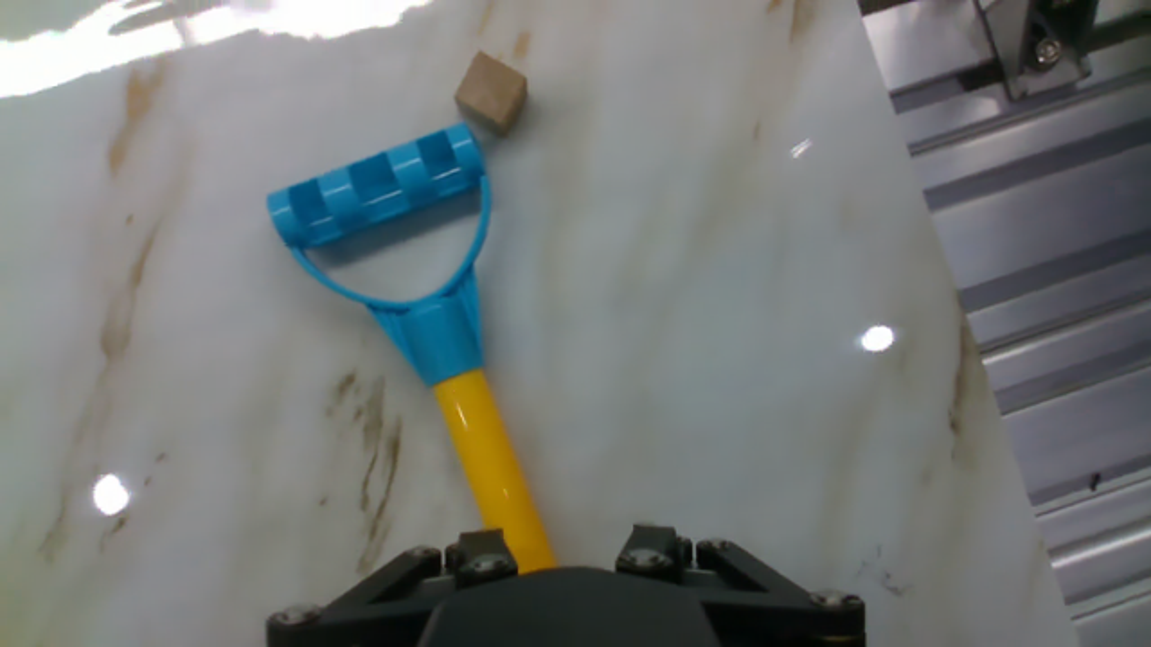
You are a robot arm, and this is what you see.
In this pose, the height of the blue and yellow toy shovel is 2.3 centimeters.
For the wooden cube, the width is 2.2 centimeters.
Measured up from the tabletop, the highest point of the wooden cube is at 1.8 centimeters.
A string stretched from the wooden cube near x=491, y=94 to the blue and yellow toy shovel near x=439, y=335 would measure 8.7 centimeters.
